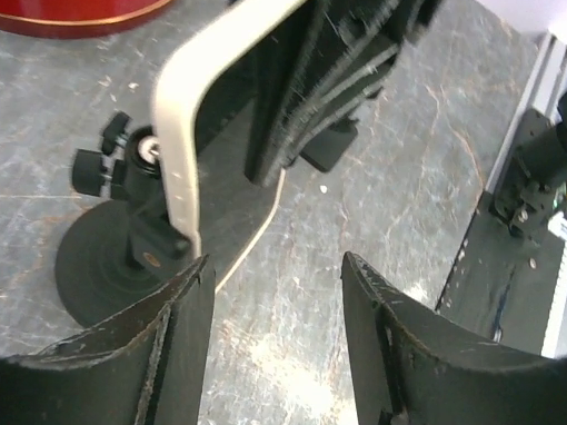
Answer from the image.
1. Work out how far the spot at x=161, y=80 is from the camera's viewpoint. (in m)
0.107 m.
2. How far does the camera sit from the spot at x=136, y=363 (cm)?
7.0 cm.
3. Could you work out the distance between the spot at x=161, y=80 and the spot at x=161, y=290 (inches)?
2.0 in.
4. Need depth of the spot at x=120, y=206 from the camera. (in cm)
34.4 cm.
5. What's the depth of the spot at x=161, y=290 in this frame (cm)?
10.8 cm.
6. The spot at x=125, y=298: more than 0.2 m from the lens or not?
Yes.
